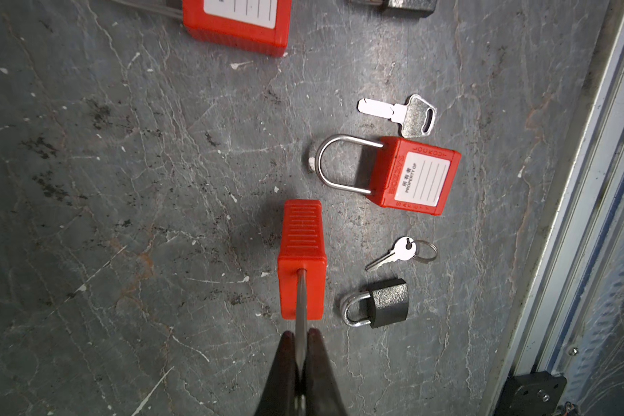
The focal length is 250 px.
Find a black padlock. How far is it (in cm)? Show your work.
Pixel: (386, 295)
Opposite edges: (370, 285), (380, 326)
Size in pixels = √((380 - 370)² + (326 - 285)²) = 42 px
Actual size ≈ 3.2 cm
Distance from the camera = focal length · actual size / size in pixels = 250 · 3.2 / 42 = 19.0 cm
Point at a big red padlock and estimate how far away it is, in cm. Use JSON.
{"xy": [415, 169], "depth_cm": 14.3}
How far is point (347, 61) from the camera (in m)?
0.139
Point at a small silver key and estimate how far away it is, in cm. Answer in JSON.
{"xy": [415, 114], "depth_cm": 15.4}
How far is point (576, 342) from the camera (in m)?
0.254
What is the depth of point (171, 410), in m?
0.181
